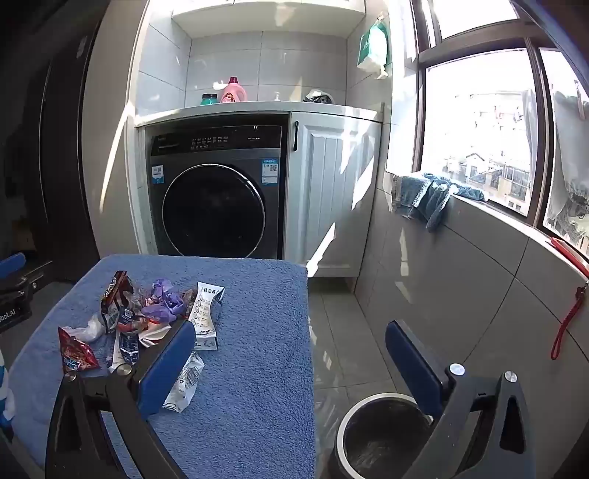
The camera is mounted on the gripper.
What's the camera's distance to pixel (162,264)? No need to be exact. ~515 mm
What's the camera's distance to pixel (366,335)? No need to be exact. ~966 mm
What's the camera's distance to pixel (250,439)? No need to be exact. ~194 mm
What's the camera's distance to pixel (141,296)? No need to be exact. ~320 mm
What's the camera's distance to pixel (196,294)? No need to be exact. ~383 mm
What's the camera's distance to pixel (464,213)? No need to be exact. ~432 mm
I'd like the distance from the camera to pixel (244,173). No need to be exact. ~864 mm
